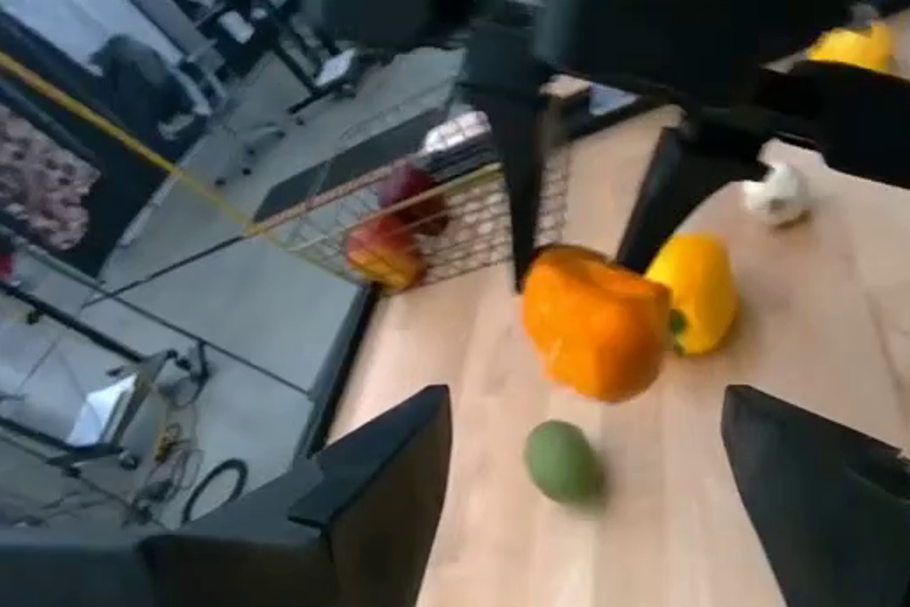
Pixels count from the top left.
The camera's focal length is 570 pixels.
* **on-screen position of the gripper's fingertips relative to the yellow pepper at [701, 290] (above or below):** below
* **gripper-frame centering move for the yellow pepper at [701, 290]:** 9.5 cm right; 5.1 cm down
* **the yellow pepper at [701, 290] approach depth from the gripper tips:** 25.8 cm
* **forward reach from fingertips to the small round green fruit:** 22.1 cm
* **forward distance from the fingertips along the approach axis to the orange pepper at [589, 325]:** 3.2 cm
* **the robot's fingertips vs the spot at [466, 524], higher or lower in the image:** higher
